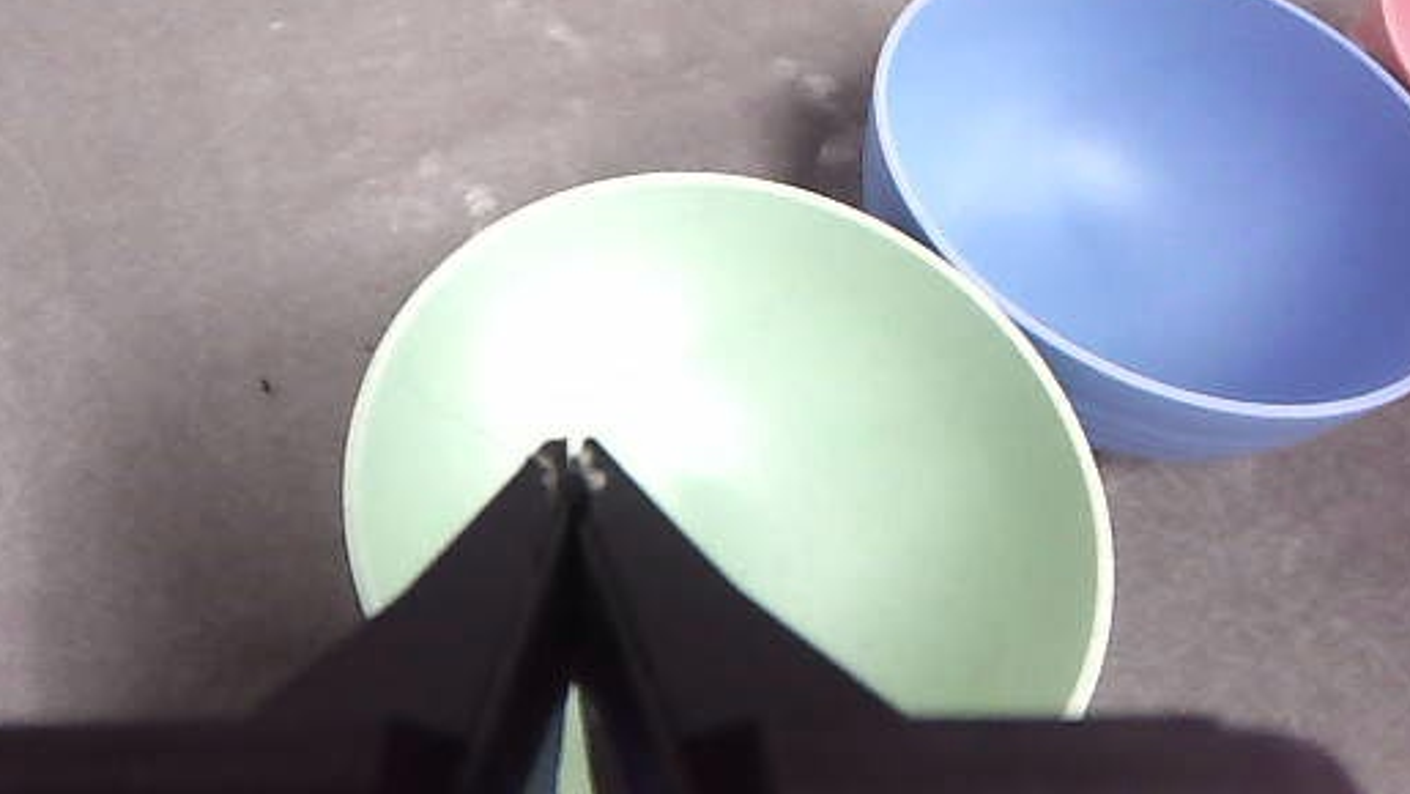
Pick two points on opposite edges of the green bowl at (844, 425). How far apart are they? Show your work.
Actual size ≈ 14.7 cm
Opposite edges: (374, 361), (1101, 495)
Size in the image = √((1101 − 374)² + (495 − 361)²) = 739 px
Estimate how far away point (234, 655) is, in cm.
29.2
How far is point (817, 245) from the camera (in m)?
0.294
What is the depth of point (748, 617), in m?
0.092
